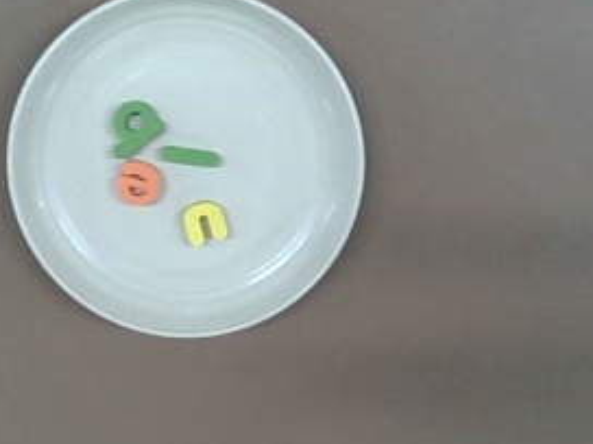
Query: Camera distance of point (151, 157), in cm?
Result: Along the camera's viewing axis, point (151, 157) is 48.4 centimeters out.
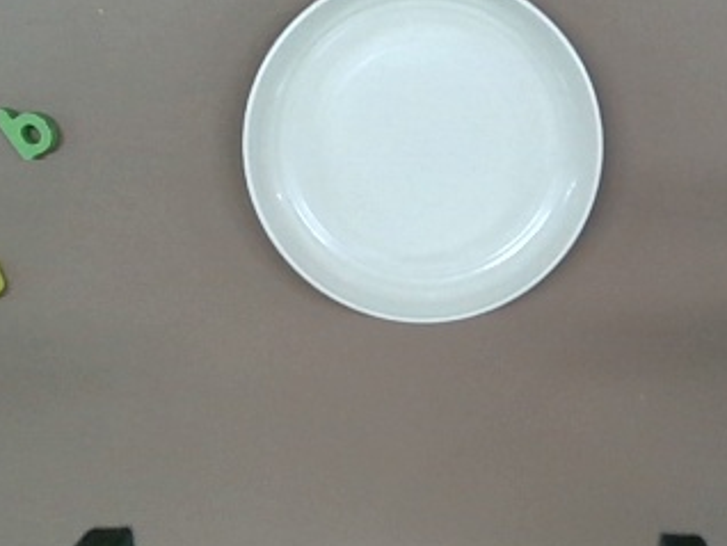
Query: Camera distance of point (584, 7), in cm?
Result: Along the camera's viewing axis, point (584, 7) is 47.5 centimeters out.
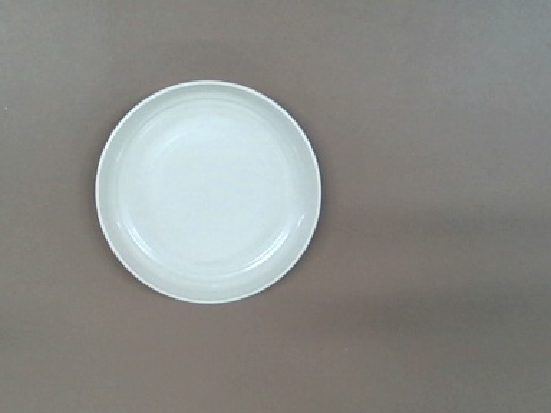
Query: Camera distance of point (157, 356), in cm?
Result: Along the camera's viewing axis, point (157, 356) is 53.6 centimeters out.
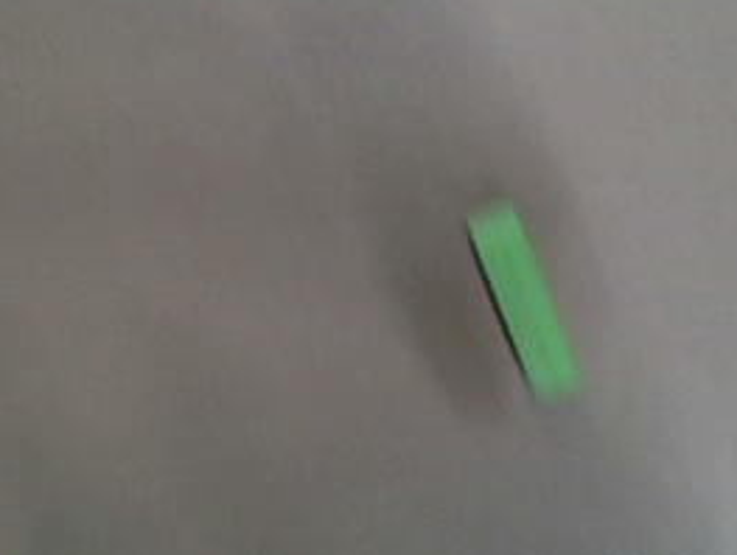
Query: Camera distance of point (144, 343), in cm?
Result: Along the camera's viewing axis, point (144, 343) is 19.2 centimeters out.
